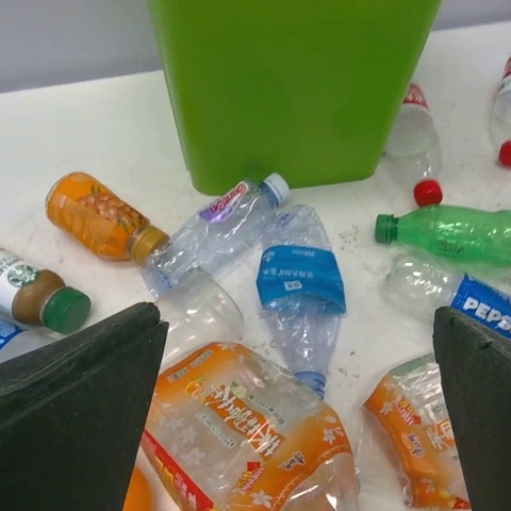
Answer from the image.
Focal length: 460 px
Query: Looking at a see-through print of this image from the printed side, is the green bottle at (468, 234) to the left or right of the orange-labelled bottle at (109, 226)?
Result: right
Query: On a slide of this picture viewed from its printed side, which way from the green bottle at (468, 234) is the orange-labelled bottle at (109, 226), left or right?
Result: left
